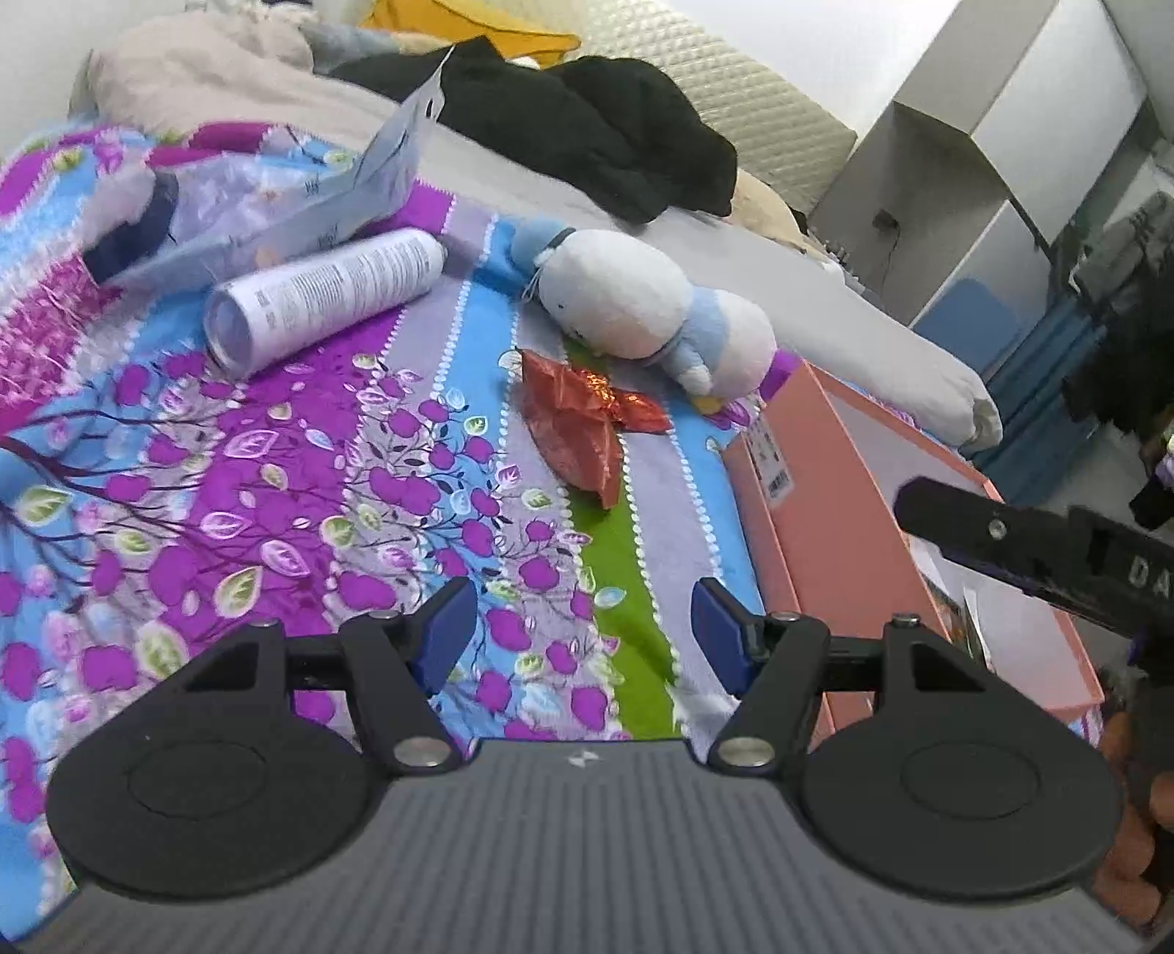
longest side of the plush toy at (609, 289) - 26.1 cm.
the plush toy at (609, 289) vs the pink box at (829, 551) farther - The plush toy.
